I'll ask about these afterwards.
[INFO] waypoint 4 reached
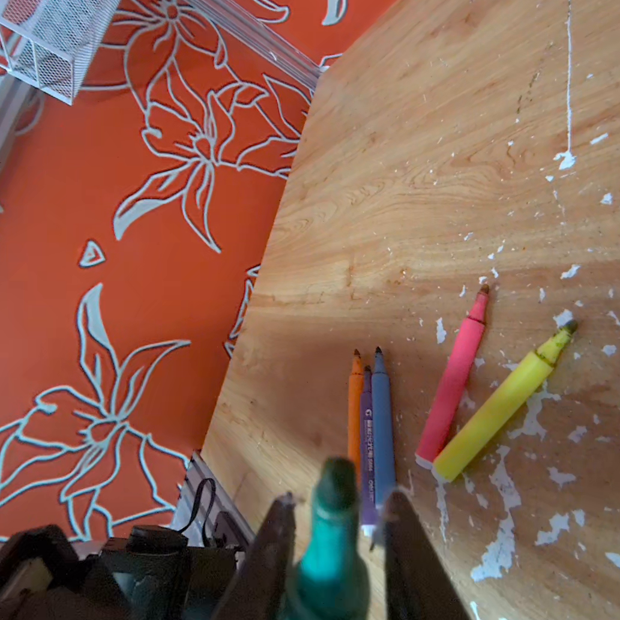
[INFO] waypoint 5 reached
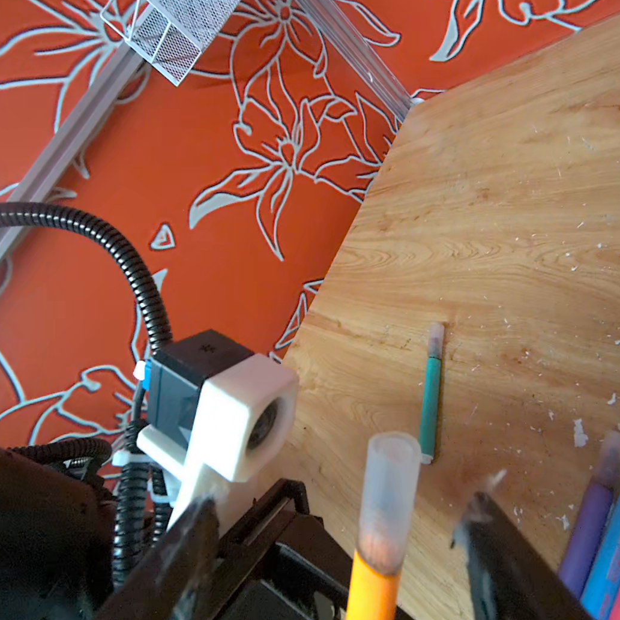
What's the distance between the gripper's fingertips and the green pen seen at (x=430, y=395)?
I'd put it at 0.329 m.
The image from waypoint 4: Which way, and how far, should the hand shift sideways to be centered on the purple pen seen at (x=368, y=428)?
0.025 m to the right.
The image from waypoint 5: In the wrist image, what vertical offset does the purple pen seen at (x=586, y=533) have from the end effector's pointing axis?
It's 0.165 m down.
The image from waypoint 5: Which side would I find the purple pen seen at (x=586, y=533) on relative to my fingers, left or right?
Confirmed: right.
